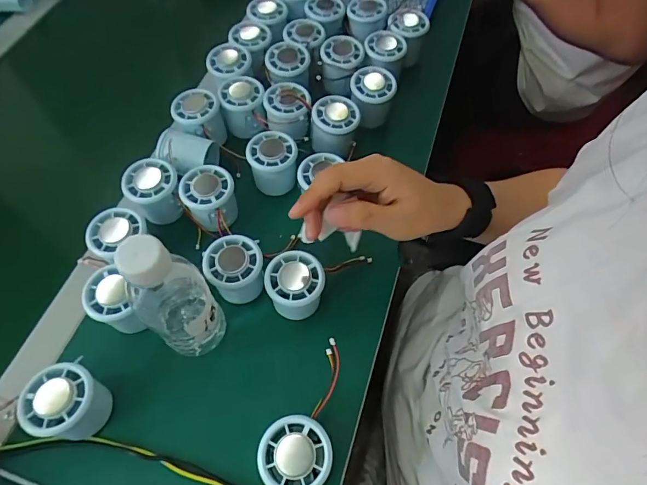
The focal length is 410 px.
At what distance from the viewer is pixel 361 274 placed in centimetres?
45.9

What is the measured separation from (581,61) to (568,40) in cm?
4.3

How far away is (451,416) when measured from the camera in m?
0.32

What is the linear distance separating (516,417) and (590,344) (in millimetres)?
61

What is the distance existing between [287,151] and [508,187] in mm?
239

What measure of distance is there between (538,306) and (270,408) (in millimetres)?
261

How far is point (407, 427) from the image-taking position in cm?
45.7

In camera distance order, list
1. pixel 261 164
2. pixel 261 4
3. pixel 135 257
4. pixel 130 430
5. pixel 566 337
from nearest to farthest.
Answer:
pixel 566 337
pixel 135 257
pixel 130 430
pixel 261 164
pixel 261 4

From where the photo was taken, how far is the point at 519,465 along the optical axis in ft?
0.75

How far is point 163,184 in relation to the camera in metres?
0.44

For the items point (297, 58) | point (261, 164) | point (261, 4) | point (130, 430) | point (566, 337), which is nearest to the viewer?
point (566, 337)

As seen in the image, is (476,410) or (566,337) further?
(476,410)

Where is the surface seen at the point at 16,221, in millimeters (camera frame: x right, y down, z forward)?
(-1048, -72, 1414)

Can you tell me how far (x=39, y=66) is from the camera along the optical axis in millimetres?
998

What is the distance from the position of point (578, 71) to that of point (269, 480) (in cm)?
77.7

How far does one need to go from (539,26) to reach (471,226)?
553 mm

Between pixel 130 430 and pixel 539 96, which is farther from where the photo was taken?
pixel 539 96

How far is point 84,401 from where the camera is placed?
0.34 meters

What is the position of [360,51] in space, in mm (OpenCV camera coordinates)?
(48, -246, 533)

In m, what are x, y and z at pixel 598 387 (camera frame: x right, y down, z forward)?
(0.142, 0.075, 0.214)

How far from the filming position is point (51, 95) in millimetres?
1090

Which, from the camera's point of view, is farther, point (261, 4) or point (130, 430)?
point (261, 4)

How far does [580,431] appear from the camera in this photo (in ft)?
0.69
